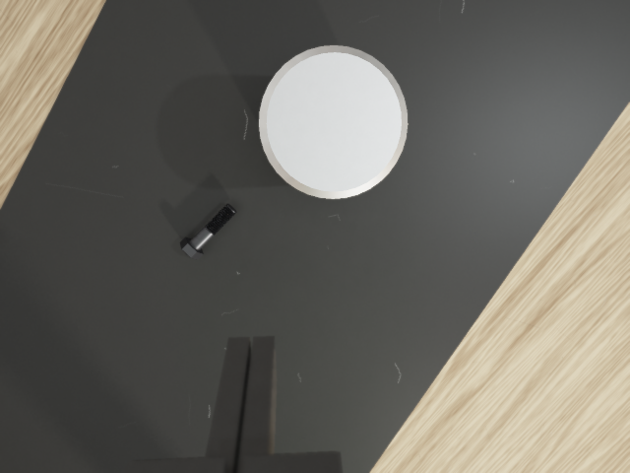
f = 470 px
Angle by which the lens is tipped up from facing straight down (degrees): 11°
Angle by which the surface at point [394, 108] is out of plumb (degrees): 89°
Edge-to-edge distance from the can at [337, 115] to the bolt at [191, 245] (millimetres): 47 mm
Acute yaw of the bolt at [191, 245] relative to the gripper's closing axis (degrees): 43°
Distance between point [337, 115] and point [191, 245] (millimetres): 159 mm
